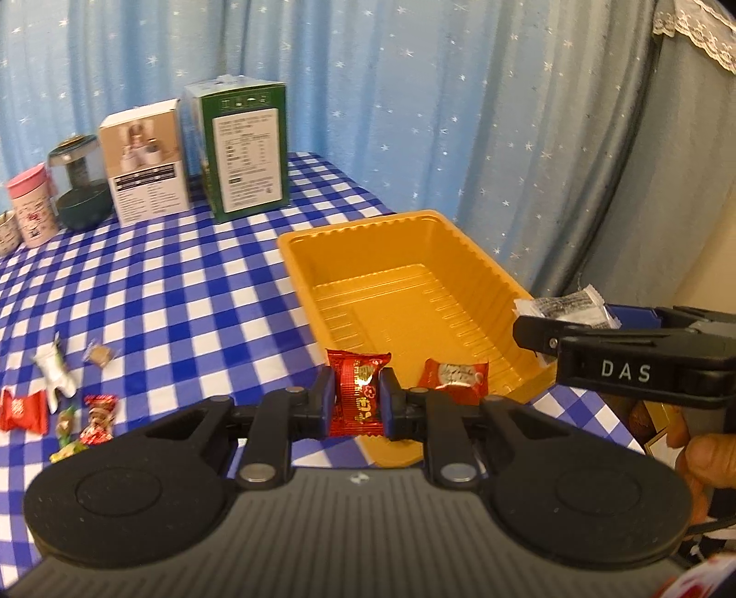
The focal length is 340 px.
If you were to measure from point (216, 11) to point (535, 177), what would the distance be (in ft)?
3.182

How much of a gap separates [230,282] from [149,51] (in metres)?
0.672

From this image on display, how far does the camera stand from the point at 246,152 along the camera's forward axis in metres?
0.449

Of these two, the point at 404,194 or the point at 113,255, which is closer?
the point at 113,255

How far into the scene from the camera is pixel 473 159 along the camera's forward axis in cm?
93.5

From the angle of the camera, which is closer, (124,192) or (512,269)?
(124,192)

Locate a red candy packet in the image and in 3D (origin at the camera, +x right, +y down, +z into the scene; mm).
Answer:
[358, 395], at (0, 45, 142)

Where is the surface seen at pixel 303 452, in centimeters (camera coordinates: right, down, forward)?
(-4.4, 13.1, 25.3)

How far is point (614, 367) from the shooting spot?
97 millimetres

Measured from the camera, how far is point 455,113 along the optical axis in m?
0.829

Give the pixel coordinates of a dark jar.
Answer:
[80,188]

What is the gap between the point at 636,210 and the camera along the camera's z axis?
2.544ft

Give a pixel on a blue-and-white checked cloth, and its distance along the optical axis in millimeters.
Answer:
[183, 294], 376 millimeters

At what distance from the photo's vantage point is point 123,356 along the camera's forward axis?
299 millimetres

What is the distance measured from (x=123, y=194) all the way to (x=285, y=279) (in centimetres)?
33.9

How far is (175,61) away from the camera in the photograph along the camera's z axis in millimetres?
500

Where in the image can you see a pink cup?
(32, 207)

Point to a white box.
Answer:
[147, 161]

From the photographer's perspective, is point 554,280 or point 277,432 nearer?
point 277,432

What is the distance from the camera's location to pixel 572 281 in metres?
1.153

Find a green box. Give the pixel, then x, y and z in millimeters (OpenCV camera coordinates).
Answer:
[248,152], at (-159, -200, 451)

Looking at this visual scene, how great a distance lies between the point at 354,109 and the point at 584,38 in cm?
72.1

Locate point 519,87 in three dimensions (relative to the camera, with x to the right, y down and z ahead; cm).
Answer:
(43.9, -55.6, 74.0)
